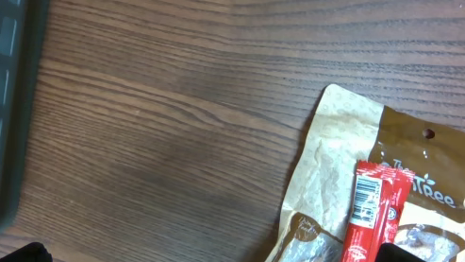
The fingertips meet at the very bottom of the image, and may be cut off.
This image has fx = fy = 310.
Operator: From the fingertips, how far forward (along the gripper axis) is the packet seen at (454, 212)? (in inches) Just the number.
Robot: 3.8
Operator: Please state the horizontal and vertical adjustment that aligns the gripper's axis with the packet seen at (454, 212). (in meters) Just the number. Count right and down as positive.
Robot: +0.168, +0.054
